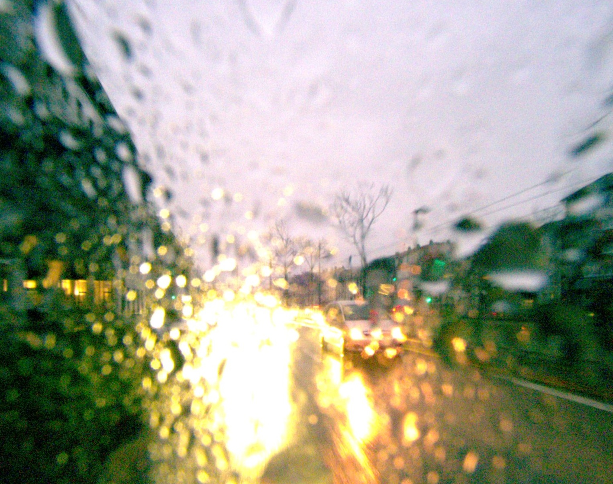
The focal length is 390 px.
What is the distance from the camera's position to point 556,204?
2447cm

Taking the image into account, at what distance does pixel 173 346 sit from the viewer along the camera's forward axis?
14.0 m

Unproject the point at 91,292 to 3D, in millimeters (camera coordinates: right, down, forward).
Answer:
(-20118, 4494, 34497)

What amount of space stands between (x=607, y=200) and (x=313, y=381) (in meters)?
52.8

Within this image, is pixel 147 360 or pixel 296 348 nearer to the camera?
pixel 147 360

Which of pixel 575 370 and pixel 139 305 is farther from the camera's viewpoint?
pixel 139 305

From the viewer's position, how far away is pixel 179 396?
6665 mm

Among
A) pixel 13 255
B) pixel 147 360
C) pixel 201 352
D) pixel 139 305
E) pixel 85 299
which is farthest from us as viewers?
pixel 139 305

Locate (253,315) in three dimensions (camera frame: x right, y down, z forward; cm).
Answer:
(-226, 297, 1572)

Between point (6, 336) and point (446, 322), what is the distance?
49.8 feet

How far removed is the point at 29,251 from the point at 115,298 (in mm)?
36875

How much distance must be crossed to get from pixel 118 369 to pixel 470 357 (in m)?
8.63

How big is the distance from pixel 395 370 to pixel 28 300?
928 inches

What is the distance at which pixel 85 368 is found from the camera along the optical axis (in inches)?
316

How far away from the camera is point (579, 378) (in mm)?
7172

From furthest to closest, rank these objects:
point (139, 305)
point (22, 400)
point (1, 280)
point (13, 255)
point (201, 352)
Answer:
point (139, 305) > point (1, 280) > point (201, 352) > point (13, 255) > point (22, 400)

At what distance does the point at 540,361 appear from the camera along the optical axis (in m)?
8.66

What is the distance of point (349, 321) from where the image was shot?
11752 mm

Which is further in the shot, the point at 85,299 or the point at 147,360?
the point at 85,299

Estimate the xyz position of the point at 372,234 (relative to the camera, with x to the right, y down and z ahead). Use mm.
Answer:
(3345, -302, 21683)

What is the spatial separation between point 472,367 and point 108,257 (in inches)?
326

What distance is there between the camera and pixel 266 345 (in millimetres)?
15435

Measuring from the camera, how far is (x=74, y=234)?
23.3 ft
